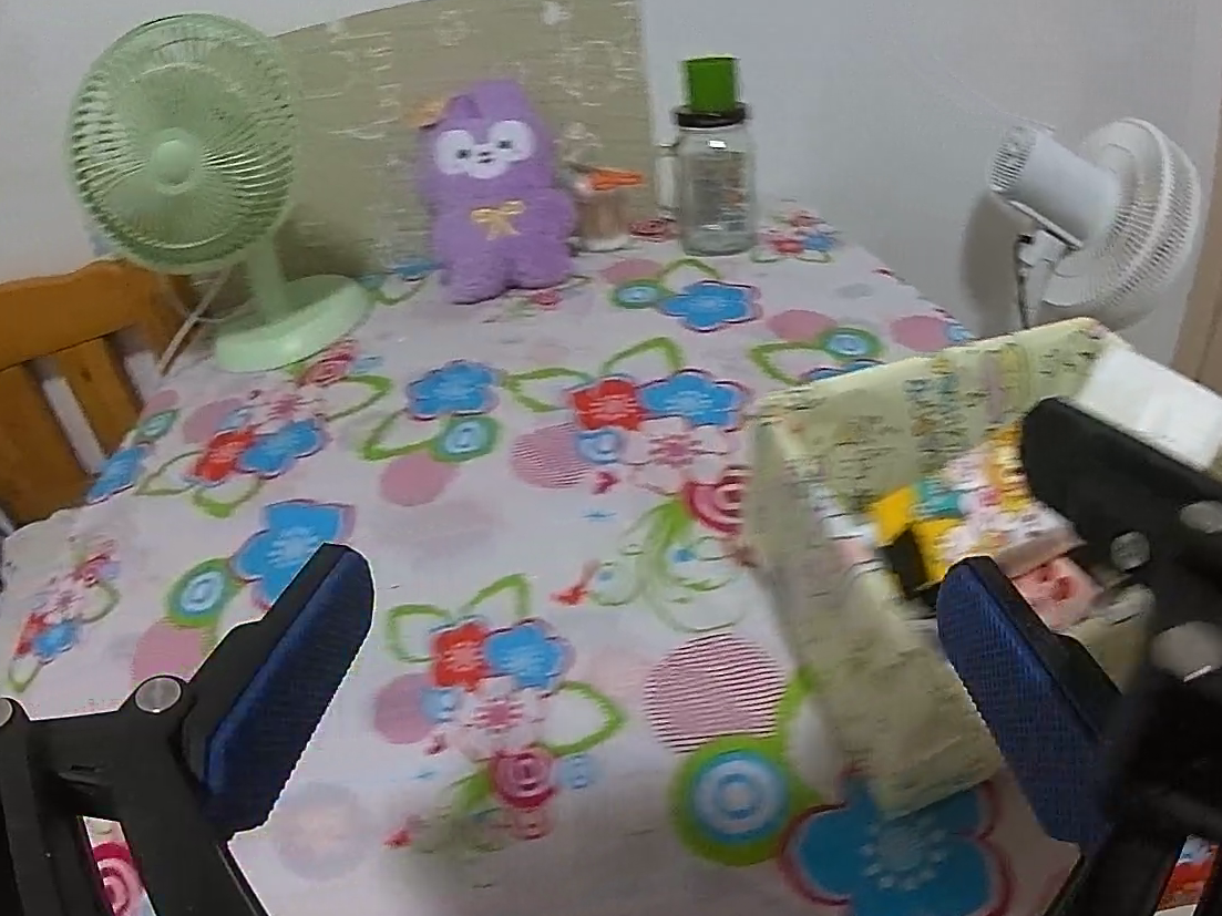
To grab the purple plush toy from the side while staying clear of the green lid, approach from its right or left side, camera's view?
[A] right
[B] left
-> [B] left
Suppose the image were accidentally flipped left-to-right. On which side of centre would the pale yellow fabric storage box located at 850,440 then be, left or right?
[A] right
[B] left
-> [B] left
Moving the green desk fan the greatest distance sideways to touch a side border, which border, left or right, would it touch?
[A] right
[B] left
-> [A] right
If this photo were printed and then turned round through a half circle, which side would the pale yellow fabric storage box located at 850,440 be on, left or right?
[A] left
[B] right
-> [A] left
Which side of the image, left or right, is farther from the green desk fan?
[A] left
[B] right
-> [B] right
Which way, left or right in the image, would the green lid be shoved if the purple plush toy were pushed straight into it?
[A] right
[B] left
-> [A] right
